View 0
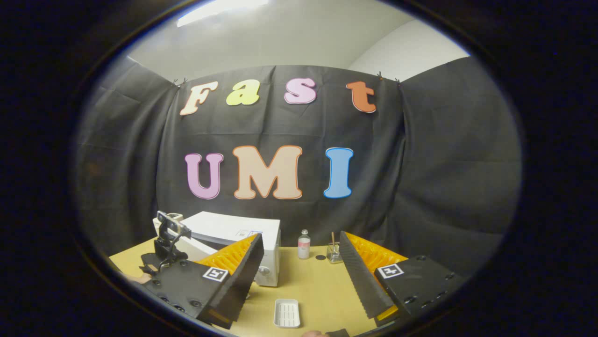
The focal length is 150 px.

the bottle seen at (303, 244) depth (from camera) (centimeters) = 66.4
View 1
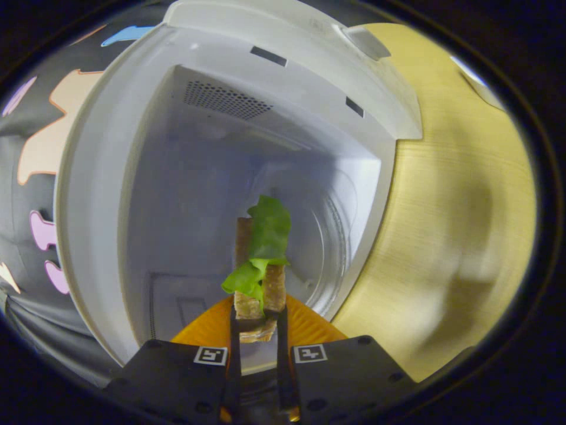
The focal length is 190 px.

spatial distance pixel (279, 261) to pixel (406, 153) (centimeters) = 20.5
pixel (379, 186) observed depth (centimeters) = 17.2
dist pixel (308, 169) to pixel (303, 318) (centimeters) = 18.6
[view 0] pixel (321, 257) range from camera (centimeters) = 68.4
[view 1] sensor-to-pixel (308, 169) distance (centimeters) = 22.7
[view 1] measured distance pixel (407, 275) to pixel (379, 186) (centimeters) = 11.4
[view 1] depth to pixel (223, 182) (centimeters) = 28.9
